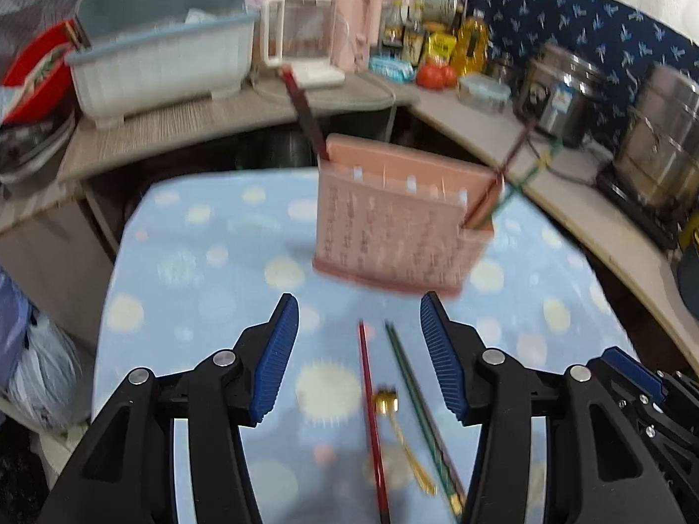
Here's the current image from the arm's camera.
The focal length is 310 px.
- Would the pink utensil holder go between two walls 10 cm apart?
- No
- depth of the pink utensil holder
- The estimated depth of the pink utensil holder from the camera is 27.4 cm.
- Give the depth of the red chopstick near (363,350) relative to the camera.
- As far as I can tell, the red chopstick near (363,350) is 28.9 cm from the camera.
- what depth is the green chopstick near (433,440) at
- In camera coordinates, the green chopstick near (433,440) has a depth of 22.0 cm.
